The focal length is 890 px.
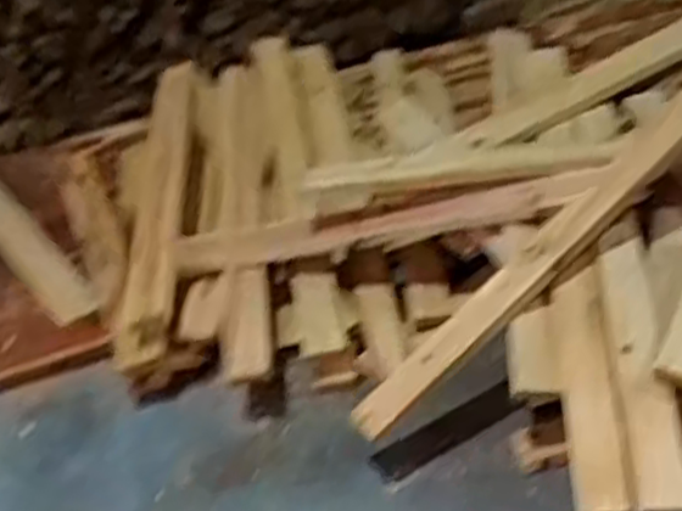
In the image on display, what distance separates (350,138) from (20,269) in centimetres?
40.7

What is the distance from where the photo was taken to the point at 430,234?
34.82 inches

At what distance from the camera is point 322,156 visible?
1185mm

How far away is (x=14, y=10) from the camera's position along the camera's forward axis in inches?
92.40

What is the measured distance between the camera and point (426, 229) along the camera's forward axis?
0.882 m

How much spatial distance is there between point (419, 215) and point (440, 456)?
24.1 centimetres

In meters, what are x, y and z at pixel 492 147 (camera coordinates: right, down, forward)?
(0.147, -0.104, 0.859)

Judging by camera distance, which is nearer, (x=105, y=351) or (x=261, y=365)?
(x=261, y=365)

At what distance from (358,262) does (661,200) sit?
32.7 centimetres

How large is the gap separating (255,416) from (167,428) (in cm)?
7.7

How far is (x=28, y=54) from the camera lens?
2430 millimetres

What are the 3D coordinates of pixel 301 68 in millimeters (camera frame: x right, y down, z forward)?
(-41, -225, 1144)

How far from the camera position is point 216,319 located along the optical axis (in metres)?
0.867

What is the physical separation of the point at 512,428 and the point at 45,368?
47.5cm

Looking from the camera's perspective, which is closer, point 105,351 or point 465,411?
point 465,411

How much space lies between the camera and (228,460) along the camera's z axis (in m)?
0.805

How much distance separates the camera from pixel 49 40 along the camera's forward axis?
2.404 meters

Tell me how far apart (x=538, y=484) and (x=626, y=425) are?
0.348 feet

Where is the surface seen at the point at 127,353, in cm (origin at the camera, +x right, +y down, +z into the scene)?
(-18.9, 9.2, 86.1)

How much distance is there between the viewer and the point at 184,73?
1202 mm

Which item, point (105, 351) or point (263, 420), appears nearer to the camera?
point (263, 420)
